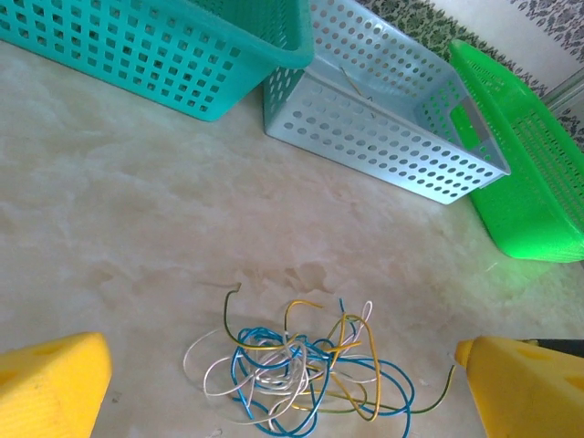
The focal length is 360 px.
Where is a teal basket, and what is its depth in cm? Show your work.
Position in the image: (192, 55)
Edge pixels: (52, 60), (310, 60)
Apparent size = 310 − 52 = 258 px
True size ≈ 18.9 cm
Depth = focal length × true size ÷ apparent size = 360 × 18.9 ÷ 258 = 26.4 cm
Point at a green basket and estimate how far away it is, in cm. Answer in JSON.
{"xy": [530, 210], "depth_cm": 42.3}
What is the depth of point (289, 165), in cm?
34.4
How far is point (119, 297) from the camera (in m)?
0.21
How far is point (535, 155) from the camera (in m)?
0.64
